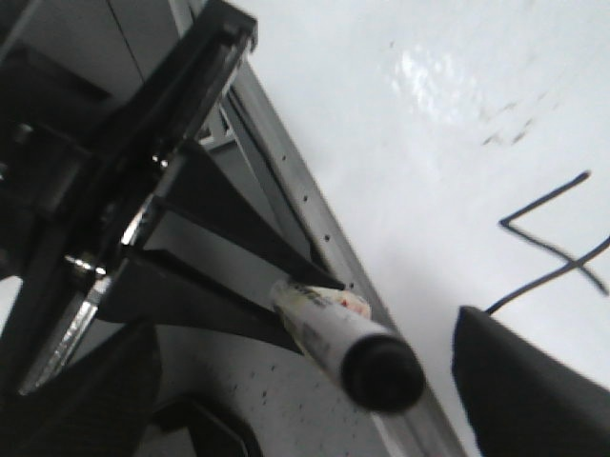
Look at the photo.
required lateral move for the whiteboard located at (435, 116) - right
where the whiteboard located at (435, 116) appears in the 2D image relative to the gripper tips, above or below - above
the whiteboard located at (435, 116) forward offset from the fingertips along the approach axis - 14.4 centimeters
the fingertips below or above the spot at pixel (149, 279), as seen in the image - below
